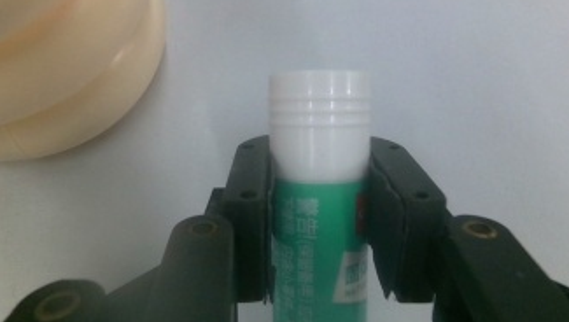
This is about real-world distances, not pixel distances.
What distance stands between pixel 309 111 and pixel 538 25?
0.166 meters

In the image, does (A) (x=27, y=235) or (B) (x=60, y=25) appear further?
(A) (x=27, y=235)

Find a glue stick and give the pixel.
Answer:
(316, 111)

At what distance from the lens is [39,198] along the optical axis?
0.453ft

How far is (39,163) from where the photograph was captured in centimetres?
14.1

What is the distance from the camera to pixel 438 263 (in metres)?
0.070

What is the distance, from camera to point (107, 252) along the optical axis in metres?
0.137

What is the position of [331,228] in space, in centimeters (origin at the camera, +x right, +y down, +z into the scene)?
(1.1, 1.5, 8.9)

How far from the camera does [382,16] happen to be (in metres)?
0.176

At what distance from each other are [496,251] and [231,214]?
0.047 meters

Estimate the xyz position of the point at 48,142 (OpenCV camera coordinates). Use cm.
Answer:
(-7.8, -0.6, 12.4)

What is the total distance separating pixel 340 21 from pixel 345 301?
0.127m

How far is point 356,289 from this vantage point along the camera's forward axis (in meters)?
0.093

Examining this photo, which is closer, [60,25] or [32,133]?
[60,25]

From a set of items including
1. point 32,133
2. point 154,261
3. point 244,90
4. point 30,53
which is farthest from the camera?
point 244,90

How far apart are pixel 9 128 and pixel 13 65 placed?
0.034 metres

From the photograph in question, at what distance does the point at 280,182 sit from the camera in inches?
3.60

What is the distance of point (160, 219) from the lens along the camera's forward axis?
142 millimetres
